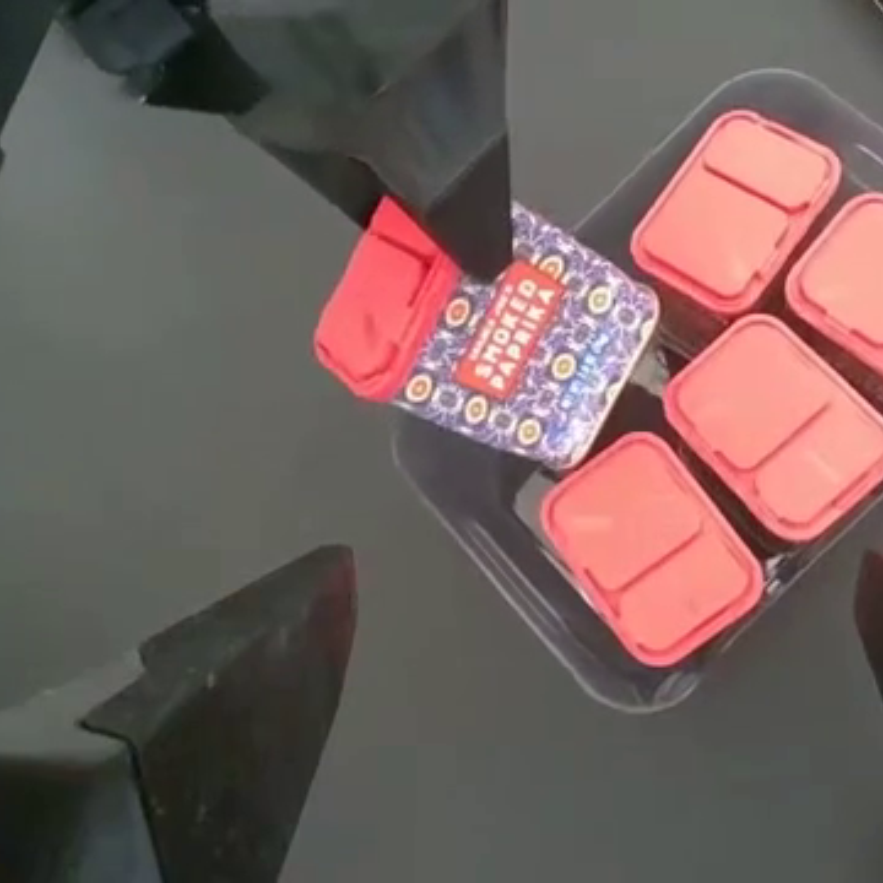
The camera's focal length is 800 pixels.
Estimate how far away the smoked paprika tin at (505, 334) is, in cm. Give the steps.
Actual size ≈ 8.2 cm
Edges: (352, 255), (617, 392)
Apparent size = √((617 - 352)² + (392 - 255)²) = 298 px
Distance = focal length · actual size / apparent size = 800 · 8.2 / 298 = 22.0 cm
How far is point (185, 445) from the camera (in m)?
0.393
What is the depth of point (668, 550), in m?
0.242
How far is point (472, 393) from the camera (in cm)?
21.6
